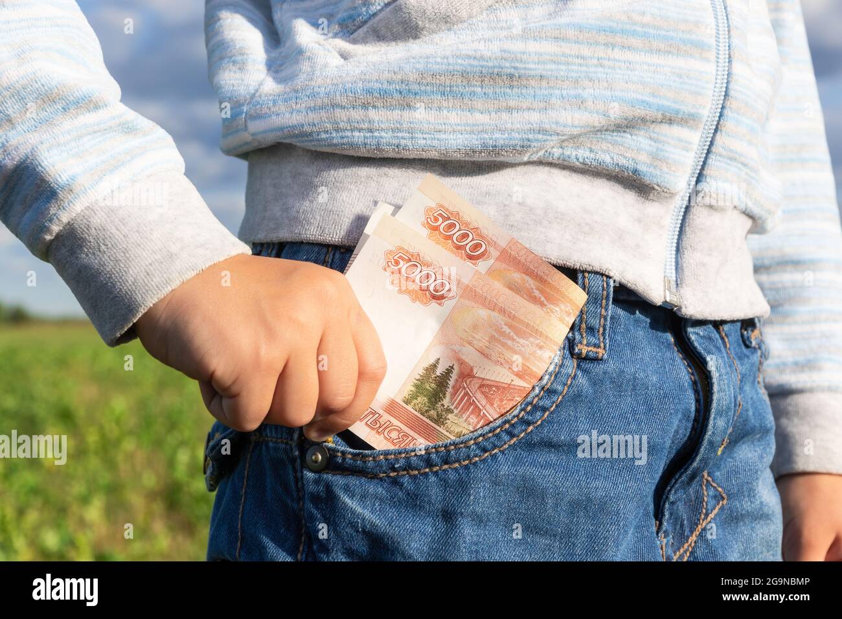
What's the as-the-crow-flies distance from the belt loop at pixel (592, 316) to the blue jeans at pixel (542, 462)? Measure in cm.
5.9cm
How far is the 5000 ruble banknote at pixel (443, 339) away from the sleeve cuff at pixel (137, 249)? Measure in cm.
12.1cm
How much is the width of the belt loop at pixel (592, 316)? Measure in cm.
1.3cm
